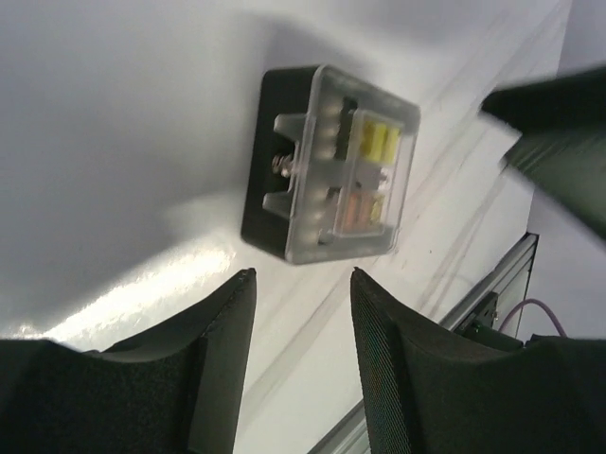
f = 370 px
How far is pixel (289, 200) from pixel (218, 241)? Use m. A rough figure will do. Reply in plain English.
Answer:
The actual distance between pixel (289, 200) and pixel (218, 241) is close to 0.04 m.
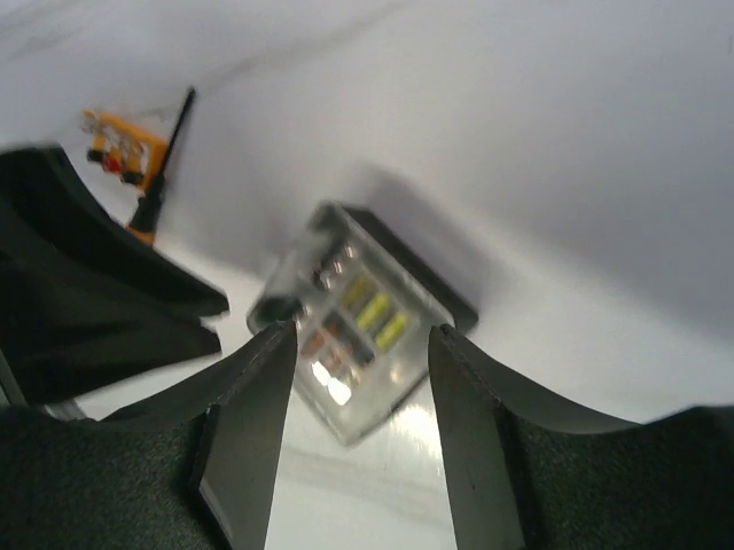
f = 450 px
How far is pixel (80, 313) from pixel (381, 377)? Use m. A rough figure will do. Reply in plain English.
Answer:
The actual distance between pixel (80, 313) and pixel (381, 377) is close to 0.13 m.
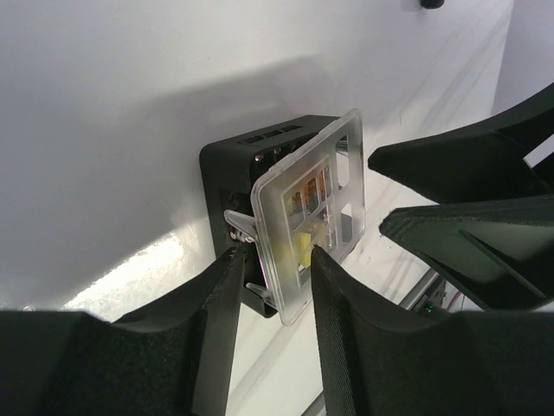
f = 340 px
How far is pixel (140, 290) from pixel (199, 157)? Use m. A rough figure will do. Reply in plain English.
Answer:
The actual distance between pixel (140, 290) and pixel (199, 157) is close to 0.07 m.
